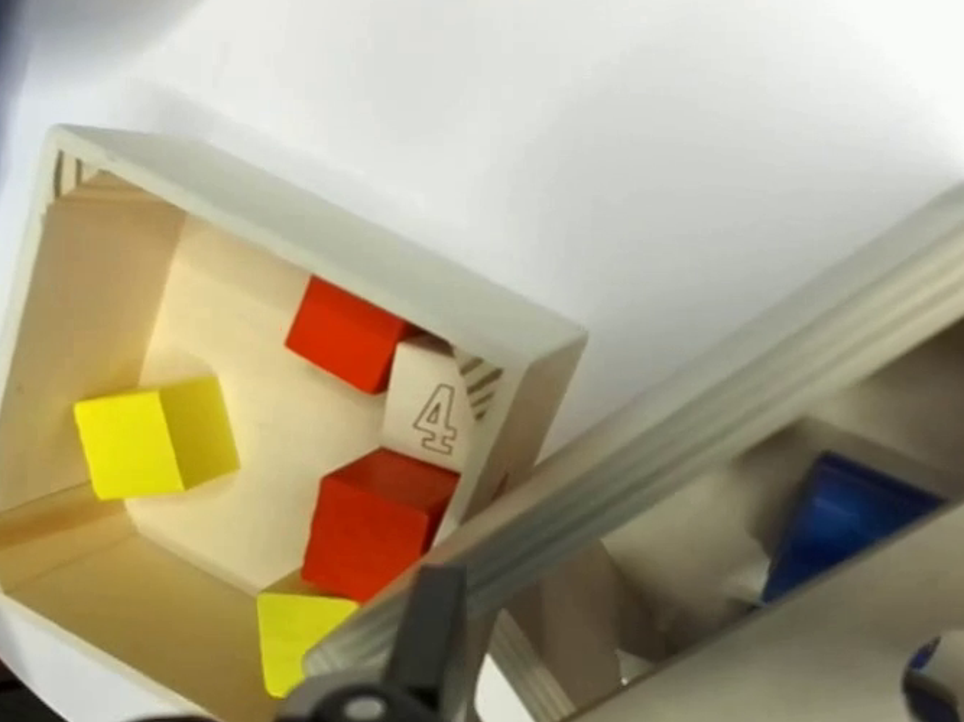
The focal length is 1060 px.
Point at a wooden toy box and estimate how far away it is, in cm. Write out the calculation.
Position in the image: (179, 244)
Opposite edges: (114, 660), (336, 208)
Size in pixels = √((336 − 114)² + (660 − 208)²) = 504 px
Real size ≈ 13.8 cm
Depth = focal length × real size ÷ size in pixels = 1060 × 13.8 ÷ 504 = 29.0 cm
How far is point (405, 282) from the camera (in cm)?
26.2
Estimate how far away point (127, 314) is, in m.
0.314
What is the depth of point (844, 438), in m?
0.278
